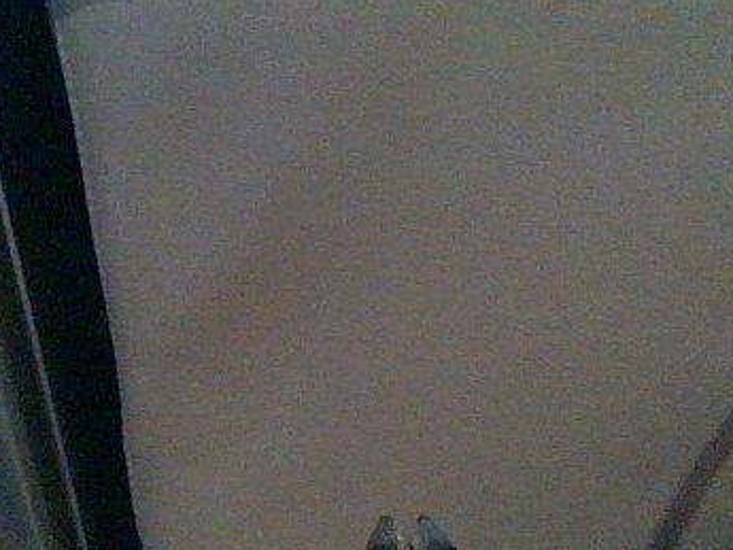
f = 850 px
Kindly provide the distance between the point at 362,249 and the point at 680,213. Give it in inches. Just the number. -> 4.0
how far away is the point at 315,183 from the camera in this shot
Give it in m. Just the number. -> 0.272
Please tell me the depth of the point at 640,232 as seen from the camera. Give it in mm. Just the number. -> 281
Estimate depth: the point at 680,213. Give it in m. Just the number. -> 0.278
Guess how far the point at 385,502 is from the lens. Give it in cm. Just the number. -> 32.8
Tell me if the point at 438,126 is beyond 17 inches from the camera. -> No.
